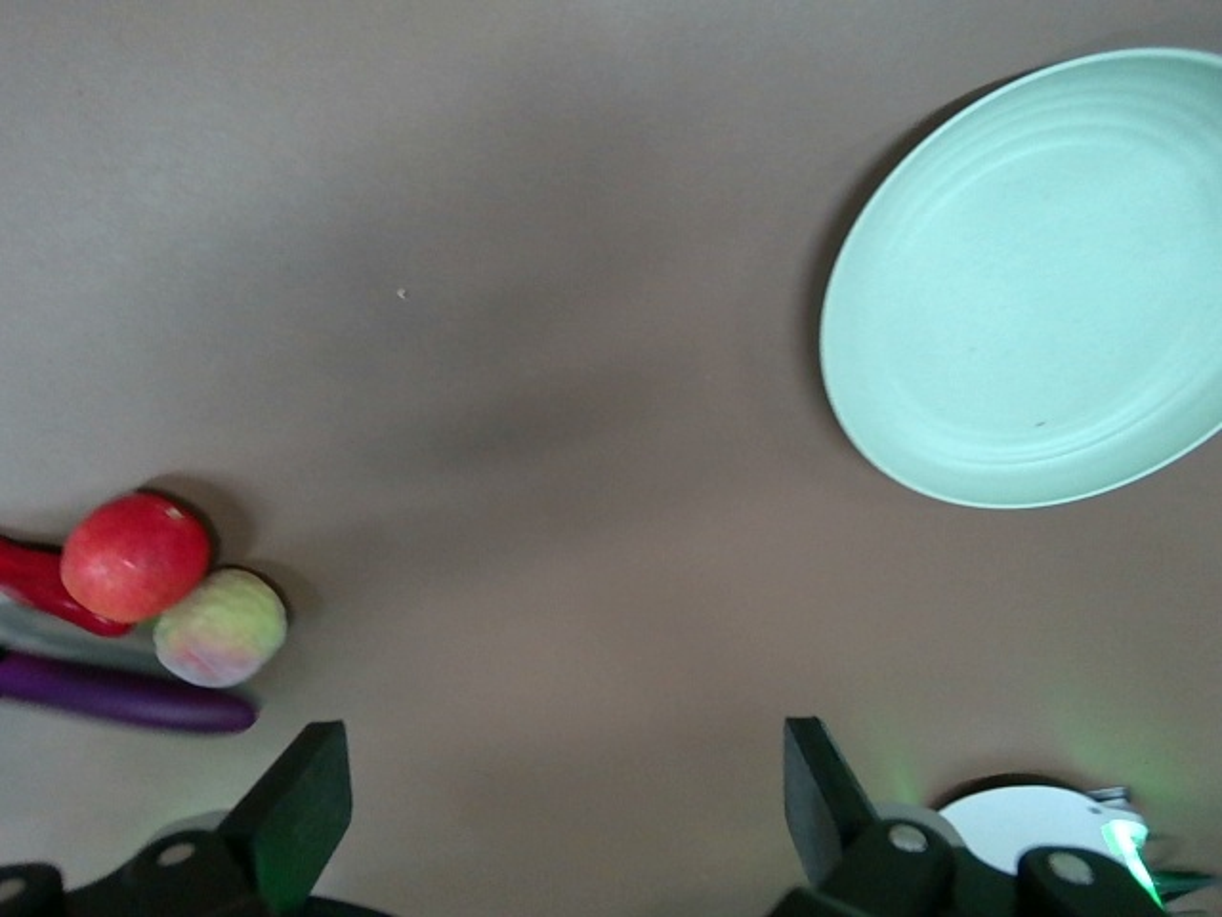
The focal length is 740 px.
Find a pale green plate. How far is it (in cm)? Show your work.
Position in the image: (1033, 285)
Opposite edges: (1020, 79), (1020, 509)
Span in pixels = 509 - 79 = 430 px
Real span ≈ 22.1 cm
Distance from the camera = focal length * real span / span in pixels = 740 * 22.1 / 430 = 38.0 cm
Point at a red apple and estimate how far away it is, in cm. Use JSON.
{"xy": [136, 558], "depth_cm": 43.6}
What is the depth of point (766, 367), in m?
0.40
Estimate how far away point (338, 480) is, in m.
0.47
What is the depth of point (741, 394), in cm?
41.2
